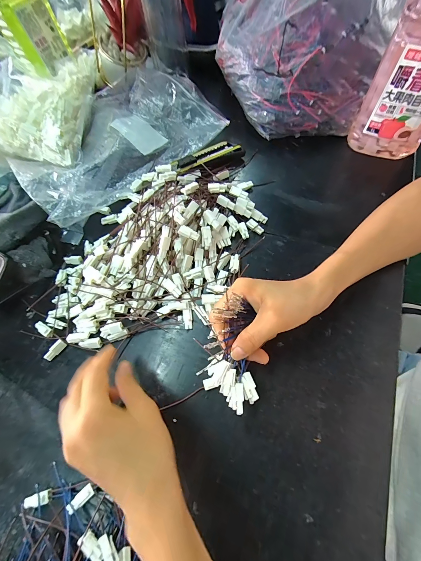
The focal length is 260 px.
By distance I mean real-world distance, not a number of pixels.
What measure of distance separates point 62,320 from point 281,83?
1.444ft

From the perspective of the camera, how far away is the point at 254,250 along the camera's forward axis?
339 millimetres

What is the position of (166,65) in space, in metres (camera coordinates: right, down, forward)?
(-0.085, -0.417, 0.495)

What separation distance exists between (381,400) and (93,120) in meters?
0.587

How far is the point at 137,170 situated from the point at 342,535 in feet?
1.610

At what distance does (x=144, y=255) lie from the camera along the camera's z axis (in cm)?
31.8

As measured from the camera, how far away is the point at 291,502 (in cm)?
23.0

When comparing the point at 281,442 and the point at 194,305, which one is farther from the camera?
the point at 194,305

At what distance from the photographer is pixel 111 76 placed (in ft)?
1.566

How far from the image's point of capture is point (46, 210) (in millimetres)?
350

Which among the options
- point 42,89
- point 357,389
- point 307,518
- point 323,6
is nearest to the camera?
point 307,518

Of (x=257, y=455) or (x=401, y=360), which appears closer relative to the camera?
(x=257, y=455)

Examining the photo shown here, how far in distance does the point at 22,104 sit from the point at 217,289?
17.46 inches

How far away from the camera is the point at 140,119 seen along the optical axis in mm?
443

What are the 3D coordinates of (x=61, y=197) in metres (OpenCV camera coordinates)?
(-0.209, -0.116, 0.357)

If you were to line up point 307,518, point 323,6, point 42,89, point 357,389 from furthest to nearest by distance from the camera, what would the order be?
point 42,89
point 323,6
point 357,389
point 307,518

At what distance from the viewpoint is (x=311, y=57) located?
1.116 feet

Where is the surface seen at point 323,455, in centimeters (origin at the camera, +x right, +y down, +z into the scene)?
(10.6, 16.5, 24.1)

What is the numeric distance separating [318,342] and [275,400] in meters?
0.079

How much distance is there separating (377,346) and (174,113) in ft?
1.551

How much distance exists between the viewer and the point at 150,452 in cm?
18.1

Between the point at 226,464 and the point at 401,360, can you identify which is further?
the point at 401,360

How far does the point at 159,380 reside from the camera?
28.6cm
